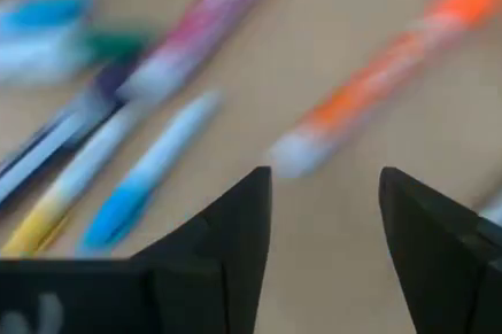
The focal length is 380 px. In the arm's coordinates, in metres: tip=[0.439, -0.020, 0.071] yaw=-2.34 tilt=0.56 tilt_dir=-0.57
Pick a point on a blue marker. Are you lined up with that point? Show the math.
Blue marker: at (120, 214)
Where the gripper would land: (333, 193)
Offset right in the picture ≈ -0.097 m
Offset up in the picture ≈ -0.010 m
Picture right, in the arm's axes = (cos(yaw), sin(yaw)) = (cos(-2.34), sin(-2.34)) = (-0.696, -0.718)
Picture up, in the arm's axes = (-sin(yaw), cos(yaw)) = (0.718, -0.696)
Move = offset right · picture right + offset up · picture up = -0.097 · (-0.696, -0.718) + (-0.010) · (0.718, -0.696) = (0.060, 0.077) m
New position = tip + move = (0.439, -0.020) + (0.060, 0.077) = (0.499, 0.057) m
Distance to move = √(0.060² + 0.077²) = 0.098 m
Lined up (within 0.02 m)? 0.098 ≥ 0.02, so no
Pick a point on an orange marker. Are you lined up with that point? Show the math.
Orange marker: at (468, 5)
Where the gripper would land: (333, 193)
Offset right in the picture ≈ 0.061 m
Offset up in the picture ≈ 0.081 m
Picture right, in the arm's axes = (cos(yaw), sin(yaw)) = (cos(-2.34), sin(-2.34)) = (-0.696, -0.718)
Picture up, in the arm's axes = (-sin(yaw), cos(yaw)) = (0.718, -0.696)
Move = offset right · picture right + offset up · picture up = 0.061 · (-0.696, -0.718) + 0.081 · (0.718, -0.696) = (0.016, -0.100) m
New position = tip + move = (0.439, -0.020) + (0.016, -0.100) = (0.455, -0.120) m
Distance to move = √(0.016² + (-0.100)²) = 0.101 m
Lined up (within 0.02 m)? 0.101 ≥ 0.02, so no
